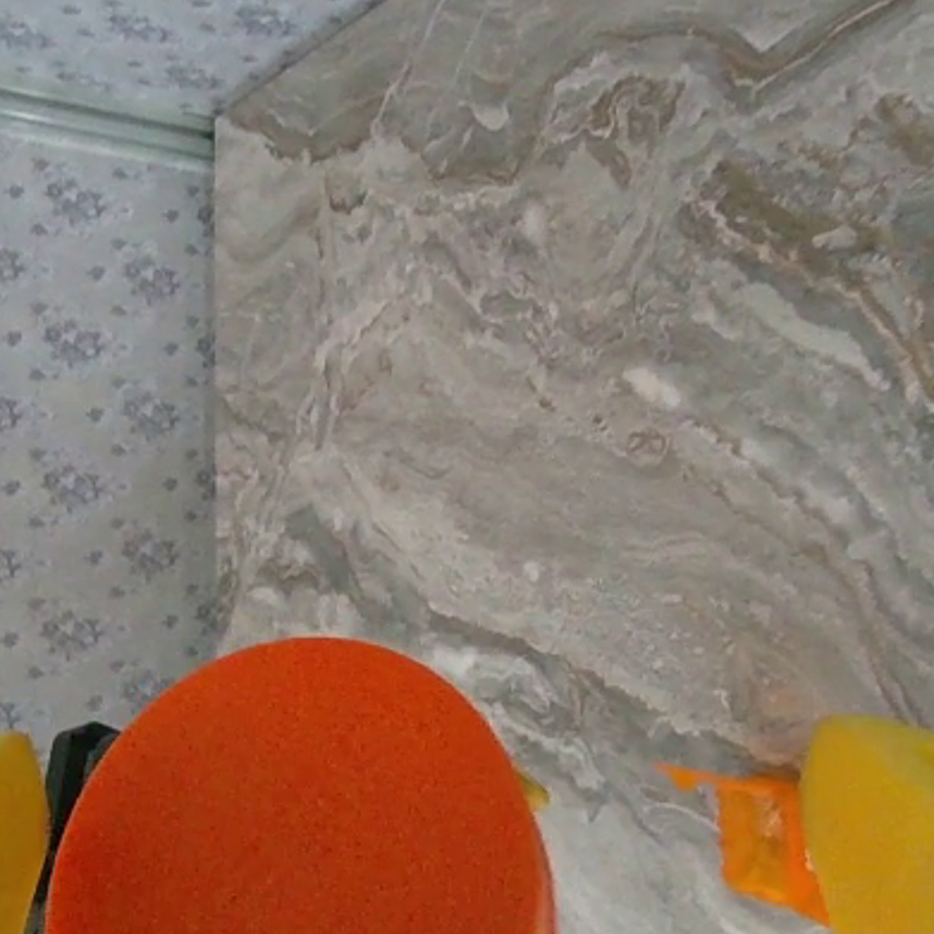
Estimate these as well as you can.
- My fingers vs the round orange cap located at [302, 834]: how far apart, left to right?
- Best guess: 12 mm to the left.
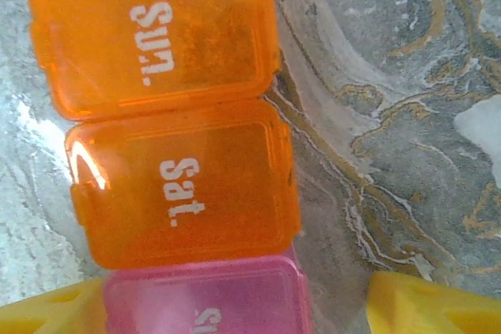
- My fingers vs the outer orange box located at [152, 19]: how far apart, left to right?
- Best guess: 16 mm to the left.
